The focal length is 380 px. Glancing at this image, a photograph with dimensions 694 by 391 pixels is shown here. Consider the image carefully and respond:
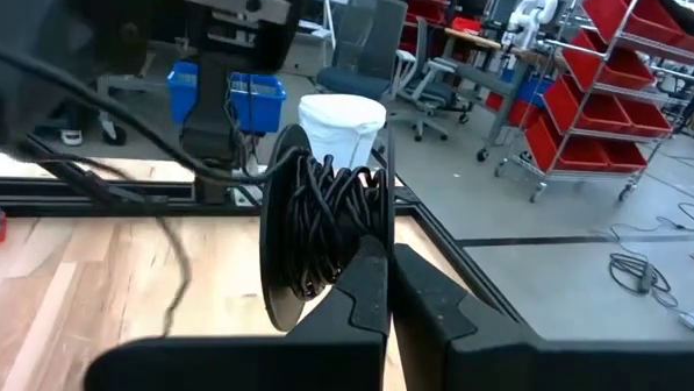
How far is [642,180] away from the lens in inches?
154.89

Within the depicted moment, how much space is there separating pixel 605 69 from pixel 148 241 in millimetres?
2919

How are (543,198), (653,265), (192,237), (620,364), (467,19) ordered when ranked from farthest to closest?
(467,19)
(543,198)
(653,265)
(192,237)
(620,364)

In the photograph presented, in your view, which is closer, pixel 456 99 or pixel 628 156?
pixel 628 156

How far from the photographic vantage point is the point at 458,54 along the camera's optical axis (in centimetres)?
402.8

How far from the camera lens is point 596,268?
7.204ft

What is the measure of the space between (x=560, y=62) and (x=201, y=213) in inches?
121.17

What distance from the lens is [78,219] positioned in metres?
0.52

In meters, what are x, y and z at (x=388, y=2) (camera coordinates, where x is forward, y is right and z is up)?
(2.727, 0.307, 1.411)

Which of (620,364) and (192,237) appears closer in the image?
(620,364)

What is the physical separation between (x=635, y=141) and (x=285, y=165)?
12.381ft

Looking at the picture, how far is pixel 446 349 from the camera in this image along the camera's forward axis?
0.06 m

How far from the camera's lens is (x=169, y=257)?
1.615 ft

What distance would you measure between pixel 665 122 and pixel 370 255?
3.95 m

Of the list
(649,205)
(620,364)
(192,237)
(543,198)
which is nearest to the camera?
(620,364)

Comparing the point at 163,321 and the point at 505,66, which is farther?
the point at 505,66

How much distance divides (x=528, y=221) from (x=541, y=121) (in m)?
0.89

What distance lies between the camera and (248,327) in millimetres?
426

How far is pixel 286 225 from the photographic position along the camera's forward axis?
115 mm

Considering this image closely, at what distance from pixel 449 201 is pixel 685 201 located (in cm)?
288.0

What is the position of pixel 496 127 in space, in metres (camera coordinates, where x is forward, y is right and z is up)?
(3.327, 1.342, 0.608)

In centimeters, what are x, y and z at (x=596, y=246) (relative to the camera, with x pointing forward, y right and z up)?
(244.3, 165.3, -33.4)

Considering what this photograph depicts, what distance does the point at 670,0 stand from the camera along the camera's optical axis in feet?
8.42
